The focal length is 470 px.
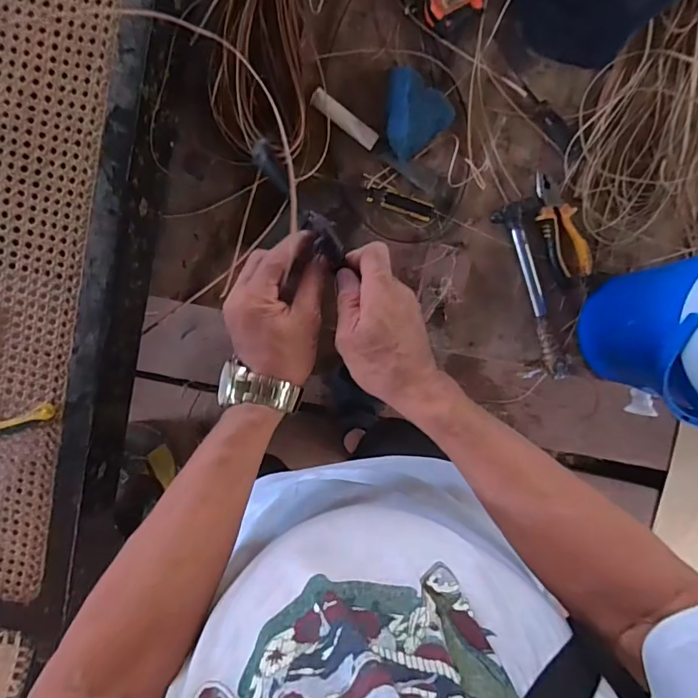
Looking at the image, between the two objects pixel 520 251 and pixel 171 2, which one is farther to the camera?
pixel 520 251

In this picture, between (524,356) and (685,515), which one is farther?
(685,515)

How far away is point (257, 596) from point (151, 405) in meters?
1.21

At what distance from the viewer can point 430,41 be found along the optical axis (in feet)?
1.95

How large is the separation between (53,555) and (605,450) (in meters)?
1.31

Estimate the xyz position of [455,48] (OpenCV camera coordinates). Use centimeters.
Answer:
(13.5, -37.9, 58.9)

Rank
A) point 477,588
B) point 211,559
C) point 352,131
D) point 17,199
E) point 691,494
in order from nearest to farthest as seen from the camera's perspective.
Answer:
point 477,588 < point 211,559 < point 17,199 < point 352,131 < point 691,494

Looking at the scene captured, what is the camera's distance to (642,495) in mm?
1320

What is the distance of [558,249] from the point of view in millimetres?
600

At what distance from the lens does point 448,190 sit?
0.61 metres

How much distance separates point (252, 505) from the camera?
0.47 m

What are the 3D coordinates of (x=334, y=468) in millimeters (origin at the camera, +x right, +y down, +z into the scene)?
(-17, 138, 539)

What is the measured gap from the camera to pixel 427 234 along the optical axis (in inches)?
24.09

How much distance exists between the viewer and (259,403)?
37.3 cm

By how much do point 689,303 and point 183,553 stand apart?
0.47 m

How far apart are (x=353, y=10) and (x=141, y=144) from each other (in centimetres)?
32.2

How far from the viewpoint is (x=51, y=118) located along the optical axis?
47.8cm

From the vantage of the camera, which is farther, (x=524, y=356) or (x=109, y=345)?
(x=524, y=356)

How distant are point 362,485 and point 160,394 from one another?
3.585ft

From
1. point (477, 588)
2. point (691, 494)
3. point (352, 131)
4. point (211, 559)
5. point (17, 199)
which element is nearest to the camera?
point (477, 588)

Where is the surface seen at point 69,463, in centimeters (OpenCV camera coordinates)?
(-31.6, 12.9, 52.7)

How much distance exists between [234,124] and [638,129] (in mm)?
512

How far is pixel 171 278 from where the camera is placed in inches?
23.54
